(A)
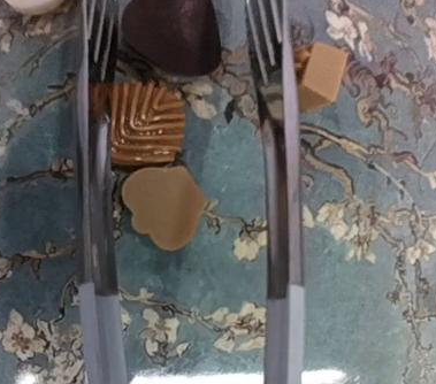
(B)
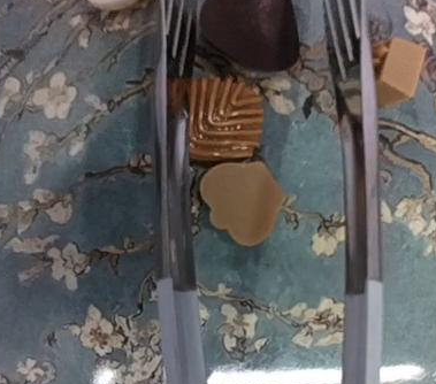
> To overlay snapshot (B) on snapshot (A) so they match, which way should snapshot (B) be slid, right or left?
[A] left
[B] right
[A] left
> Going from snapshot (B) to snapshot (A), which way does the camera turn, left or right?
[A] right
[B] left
[A] right
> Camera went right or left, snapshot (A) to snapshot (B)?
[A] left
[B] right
[A] left
